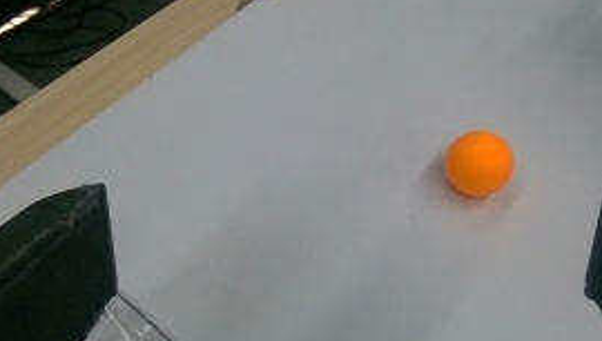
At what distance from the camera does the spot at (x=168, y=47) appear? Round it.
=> 44 cm
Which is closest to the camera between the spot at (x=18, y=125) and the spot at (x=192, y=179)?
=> the spot at (x=192, y=179)
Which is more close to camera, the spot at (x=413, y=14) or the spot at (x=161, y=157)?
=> the spot at (x=161, y=157)
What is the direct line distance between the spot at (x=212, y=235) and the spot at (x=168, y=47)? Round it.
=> 22 cm
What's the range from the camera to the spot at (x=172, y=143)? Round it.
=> 35 cm
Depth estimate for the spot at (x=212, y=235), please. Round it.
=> 30 cm
